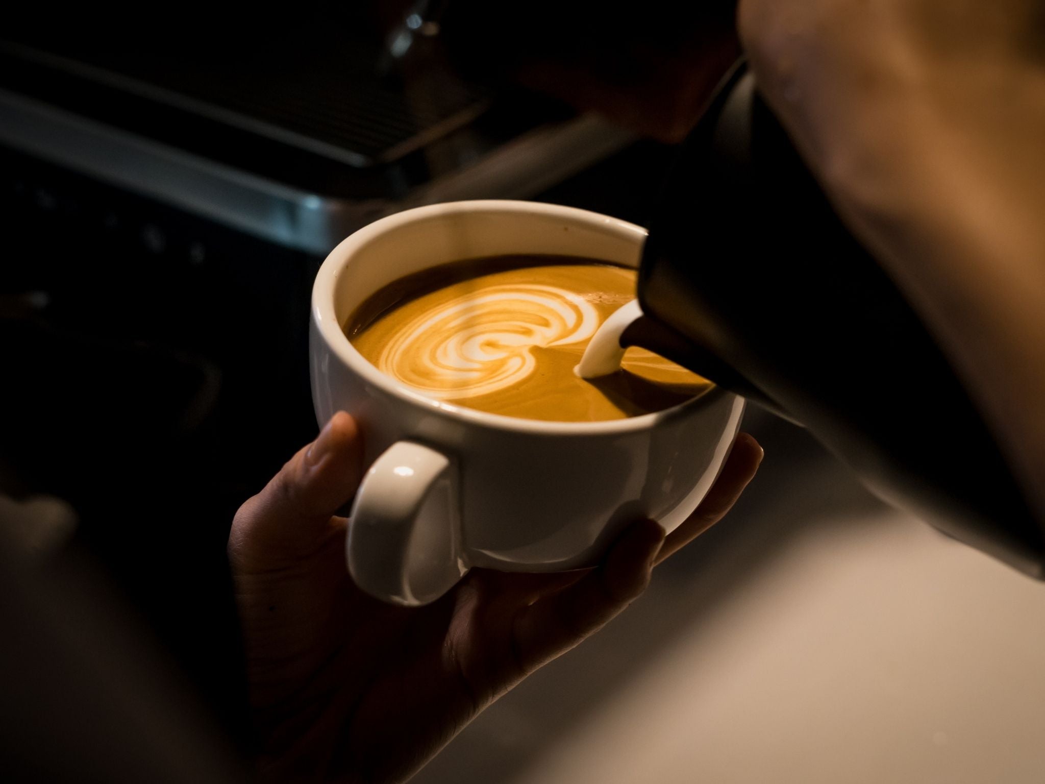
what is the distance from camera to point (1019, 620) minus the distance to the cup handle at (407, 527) ~17.4 cm.
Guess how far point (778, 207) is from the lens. ~30.7 cm.
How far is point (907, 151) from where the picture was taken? ~28.3 cm.
